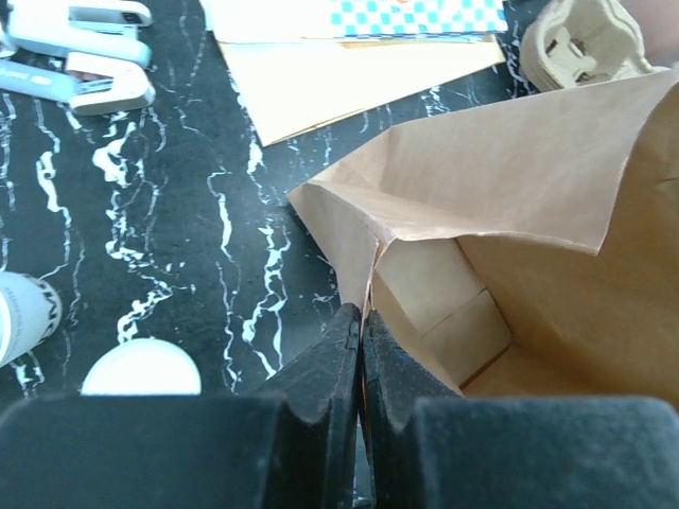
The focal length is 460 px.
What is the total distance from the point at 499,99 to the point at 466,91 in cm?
3.7

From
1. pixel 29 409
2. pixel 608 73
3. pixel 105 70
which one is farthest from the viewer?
pixel 608 73

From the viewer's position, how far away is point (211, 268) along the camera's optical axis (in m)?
0.432

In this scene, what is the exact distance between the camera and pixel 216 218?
433 mm

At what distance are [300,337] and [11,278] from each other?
23.5cm

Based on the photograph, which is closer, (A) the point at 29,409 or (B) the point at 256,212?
(A) the point at 29,409

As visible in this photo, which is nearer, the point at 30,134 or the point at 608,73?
the point at 30,134

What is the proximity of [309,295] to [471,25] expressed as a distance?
303 mm

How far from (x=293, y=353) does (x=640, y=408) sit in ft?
1.390

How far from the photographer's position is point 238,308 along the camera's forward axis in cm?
43.5

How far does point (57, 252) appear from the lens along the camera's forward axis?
16.28 inches

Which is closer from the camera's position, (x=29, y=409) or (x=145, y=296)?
(x=29, y=409)

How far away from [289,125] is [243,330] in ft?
0.648

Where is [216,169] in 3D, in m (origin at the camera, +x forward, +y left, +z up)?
(0.434, 0.113, 0.079)

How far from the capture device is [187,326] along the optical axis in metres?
0.428

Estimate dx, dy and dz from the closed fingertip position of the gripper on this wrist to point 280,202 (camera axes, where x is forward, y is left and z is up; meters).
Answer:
(0.292, 0.062, 0.069)

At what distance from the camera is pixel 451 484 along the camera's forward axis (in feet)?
0.095

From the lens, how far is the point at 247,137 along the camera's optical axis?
0.437 metres

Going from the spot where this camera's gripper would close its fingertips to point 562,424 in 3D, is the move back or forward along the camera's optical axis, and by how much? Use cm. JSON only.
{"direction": "back", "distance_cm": 11.8}

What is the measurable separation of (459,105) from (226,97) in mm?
232

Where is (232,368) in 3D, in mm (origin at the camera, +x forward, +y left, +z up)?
(434, 99, -107)

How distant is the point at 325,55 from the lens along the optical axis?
440mm

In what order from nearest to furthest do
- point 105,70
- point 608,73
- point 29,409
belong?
point 29,409
point 105,70
point 608,73

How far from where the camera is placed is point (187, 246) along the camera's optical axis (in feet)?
1.408

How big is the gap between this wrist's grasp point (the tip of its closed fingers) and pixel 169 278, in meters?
0.321

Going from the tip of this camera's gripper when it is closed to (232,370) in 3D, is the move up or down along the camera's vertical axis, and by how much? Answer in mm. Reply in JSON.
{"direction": "down", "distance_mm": 89}

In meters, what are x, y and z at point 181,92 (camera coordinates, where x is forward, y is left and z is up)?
(0.429, 0.144, 0.148)
